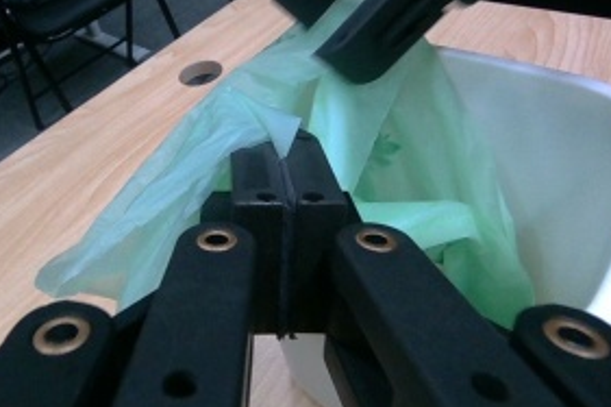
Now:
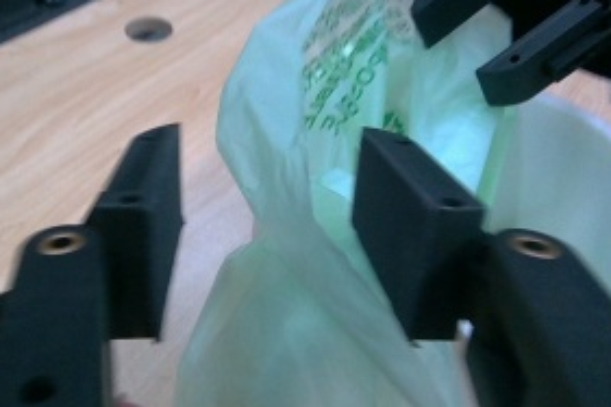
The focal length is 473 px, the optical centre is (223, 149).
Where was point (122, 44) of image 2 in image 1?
[178, 91]
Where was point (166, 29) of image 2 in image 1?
[218, 69]
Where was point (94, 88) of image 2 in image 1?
[152, 135]
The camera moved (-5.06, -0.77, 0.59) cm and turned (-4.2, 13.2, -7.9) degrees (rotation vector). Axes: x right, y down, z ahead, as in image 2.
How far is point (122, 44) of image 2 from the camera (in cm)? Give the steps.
In image 1: (178, 91)
Lens distortion: small
With the camera's turn undone = (178, 91) rotated by (4.2, -13.2, 7.9) degrees = (74, 38)
Shift in x = 74 − 122 = -48 px
Pixels from centre = 74 − 223 = -149 px
Depth = (focal length × move right − pixels from centre × move ahead) / shift = (473 × (-5.06) − (-149) × 0.59) / (-48) = (-2393.38 − (-87.91)) / (-48) = -2305.47 / (-48) = 48.0 cm
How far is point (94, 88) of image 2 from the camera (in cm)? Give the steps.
In image 1: (152, 135)
Lens distortion: small
With the camera's turn undone = (152, 135) rotated by (4.2, -13.2, 7.9) degrees = (39, 80)
Shift in x = 39 − 94 = -55 px
Pixels from centre = 39 − 223 = -184 px
Depth = (focal length × move right − pixels from centre × move ahead) / shift = (473 × (-5.06) − (-184) × 0.59) / (-55) = (-2393.38 − (-108.56)) / (-55) = -2284.82 / (-55) = 41.5 cm
